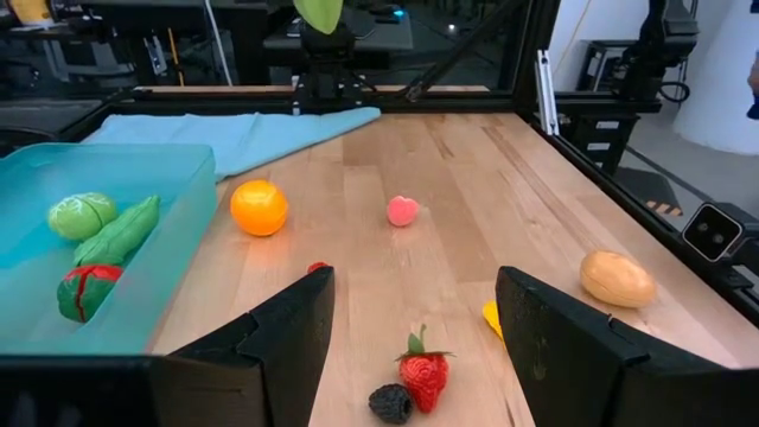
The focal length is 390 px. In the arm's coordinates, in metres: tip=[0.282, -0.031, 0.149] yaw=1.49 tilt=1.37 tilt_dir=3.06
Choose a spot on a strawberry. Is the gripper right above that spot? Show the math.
Strawberry: pixel (426, 370)
Where the gripper would land: below the picture
Gap right in the picture ≈ 0.021 m
Gap up in the picture ≈ 0.073 m
Picture right, in the arm's axes = (cos(yaw), sin(yaw)) = (cos(1.49), sin(1.49)) = (0.081, 0.997)
Picture up, in the arm's axes = (-sin(yaw), cos(yaw)) = (-0.997, 0.081)
Move = gap right * picture right + gap up * picture up = 0.021 * (0.081, 0.997) + 0.073 * (-0.997, 0.081) = (-0.071, 0.027) m
Target = tip + move = (0.282, -0.031) + (-0.071, 0.027) = (0.211, -0.004) m
Length of the move = sqrt((-0.071)^2 + 0.027^2) = 0.076 m
Lined up (within 0.02 m)? 0.076 >= 0.02, so no
